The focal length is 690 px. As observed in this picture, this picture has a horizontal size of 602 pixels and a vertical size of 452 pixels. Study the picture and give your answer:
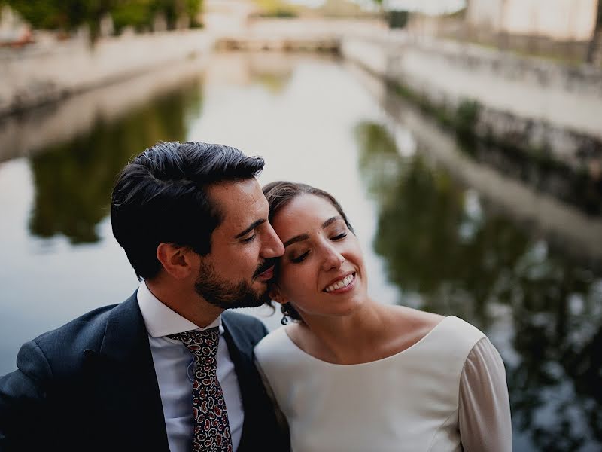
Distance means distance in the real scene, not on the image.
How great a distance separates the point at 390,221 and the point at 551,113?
5.07 m

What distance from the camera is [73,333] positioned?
201 cm

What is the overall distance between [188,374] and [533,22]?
24.3 metres

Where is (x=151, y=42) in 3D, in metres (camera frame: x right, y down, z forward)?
(-7.18, -8.81, 33.03)

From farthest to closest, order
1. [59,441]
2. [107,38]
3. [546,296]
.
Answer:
[107,38]
[546,296]
[59,441]

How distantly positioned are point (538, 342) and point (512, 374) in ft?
2.08

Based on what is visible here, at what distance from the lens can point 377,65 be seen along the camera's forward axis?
31.0 m

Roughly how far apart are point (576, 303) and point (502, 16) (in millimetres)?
23488

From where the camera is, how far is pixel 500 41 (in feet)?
54.4

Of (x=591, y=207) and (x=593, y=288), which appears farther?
(x=591, y=207)

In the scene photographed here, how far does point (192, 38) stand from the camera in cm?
4356

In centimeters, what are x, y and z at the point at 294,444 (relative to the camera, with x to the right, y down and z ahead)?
(-2, 71, 224)

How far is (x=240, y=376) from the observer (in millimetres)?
2191

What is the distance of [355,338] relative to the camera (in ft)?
7.32

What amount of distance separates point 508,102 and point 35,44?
1517 cm

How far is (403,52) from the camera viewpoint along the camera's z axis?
25.6 m

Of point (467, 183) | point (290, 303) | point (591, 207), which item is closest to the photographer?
point (290, 303)

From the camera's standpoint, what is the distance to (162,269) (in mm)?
2061

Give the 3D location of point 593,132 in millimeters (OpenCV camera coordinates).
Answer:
(4473, -1422, 10508)

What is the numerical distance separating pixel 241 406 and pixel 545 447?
2.56 meters

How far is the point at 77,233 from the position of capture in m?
7.80

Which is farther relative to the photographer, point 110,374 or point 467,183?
point 467,183

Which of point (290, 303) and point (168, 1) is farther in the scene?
point (168, 1)
